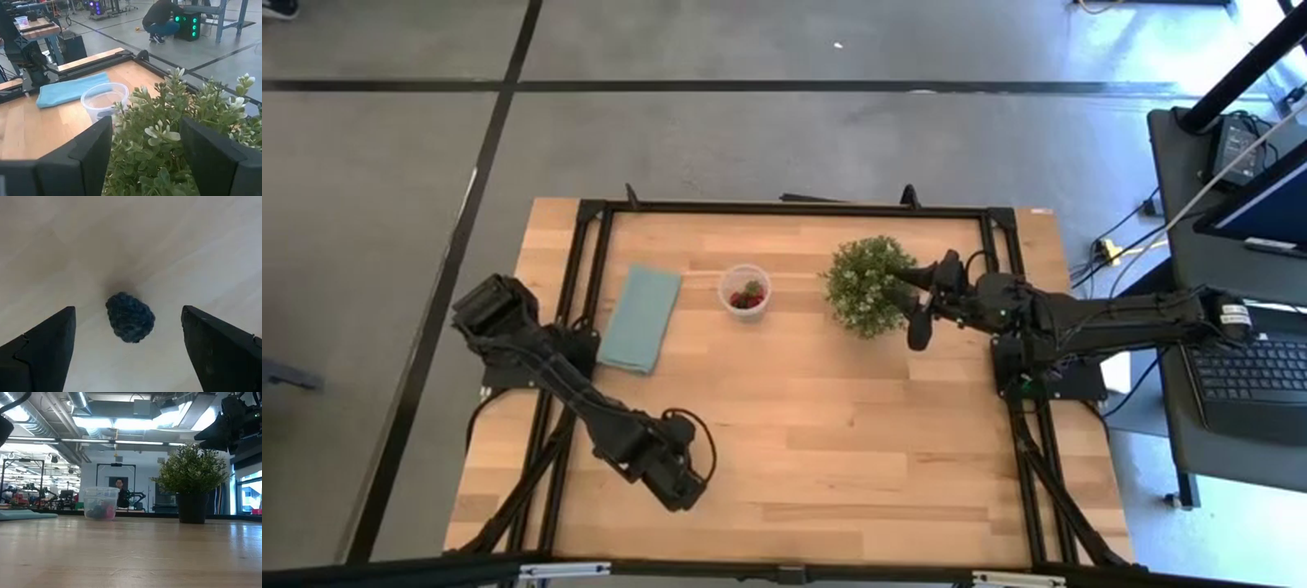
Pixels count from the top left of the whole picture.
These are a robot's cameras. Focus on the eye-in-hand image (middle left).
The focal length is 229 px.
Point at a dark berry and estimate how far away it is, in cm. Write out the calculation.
Position in the image: (129, 316)
Endpoints: (109, 298), (146, 335)
Size in pixels = √((146 - 109)² + (335 - 298)²) = 52 px
True size ≈ 2.9 cm
Distance = focal length × true size / size in pixels = 229 × 2.9 / 52 = 12.8 cm
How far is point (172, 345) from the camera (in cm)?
15.6
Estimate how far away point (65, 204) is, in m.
0.110
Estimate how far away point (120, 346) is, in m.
0.148
